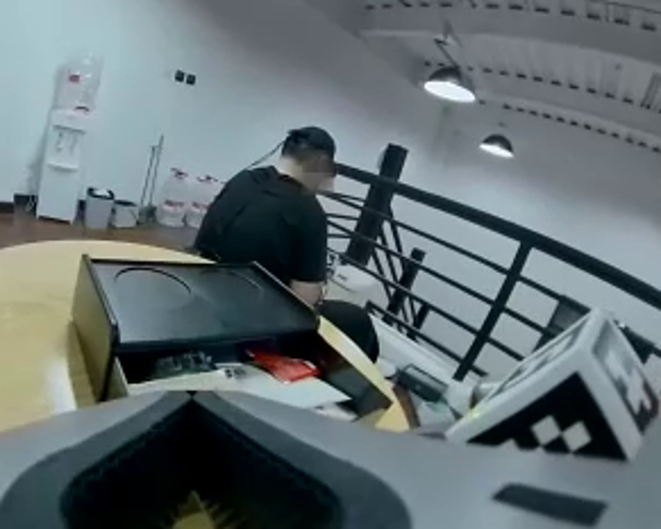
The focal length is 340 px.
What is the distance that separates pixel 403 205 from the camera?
5398 mm

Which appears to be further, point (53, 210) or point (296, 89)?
point (296, 89)

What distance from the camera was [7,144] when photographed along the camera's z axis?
1508mm

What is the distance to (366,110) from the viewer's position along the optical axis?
177.86 inches

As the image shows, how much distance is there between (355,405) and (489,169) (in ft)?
20.150

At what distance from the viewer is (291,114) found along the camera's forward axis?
3576 millimetres

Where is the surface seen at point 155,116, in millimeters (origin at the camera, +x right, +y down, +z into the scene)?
(-1401, -1263, 2455)

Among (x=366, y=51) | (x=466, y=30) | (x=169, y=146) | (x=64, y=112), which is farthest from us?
(x=366, y=51)

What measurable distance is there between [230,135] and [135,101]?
104.0 centimetres

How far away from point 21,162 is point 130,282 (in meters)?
2.568

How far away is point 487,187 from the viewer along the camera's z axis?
5.751 metres

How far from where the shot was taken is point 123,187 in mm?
2504

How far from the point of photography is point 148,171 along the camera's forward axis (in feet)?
8.610

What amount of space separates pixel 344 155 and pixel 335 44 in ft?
4.639

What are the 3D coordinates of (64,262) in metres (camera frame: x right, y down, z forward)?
(-0.393, 0.006, 0.413)

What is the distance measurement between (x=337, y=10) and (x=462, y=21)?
4.342ft

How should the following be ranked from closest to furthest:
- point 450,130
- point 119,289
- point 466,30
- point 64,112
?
1. point 119,289
2. point 64,112
3. point 466,30
4. point 450,130

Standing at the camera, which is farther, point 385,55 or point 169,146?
point 385,55

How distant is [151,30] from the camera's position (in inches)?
82.46

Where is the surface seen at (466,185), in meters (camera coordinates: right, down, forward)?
(2.296, -1.245, 5.898)

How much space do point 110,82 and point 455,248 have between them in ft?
8.719

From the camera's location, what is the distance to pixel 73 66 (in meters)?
1.637

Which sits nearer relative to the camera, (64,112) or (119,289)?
(119,289)
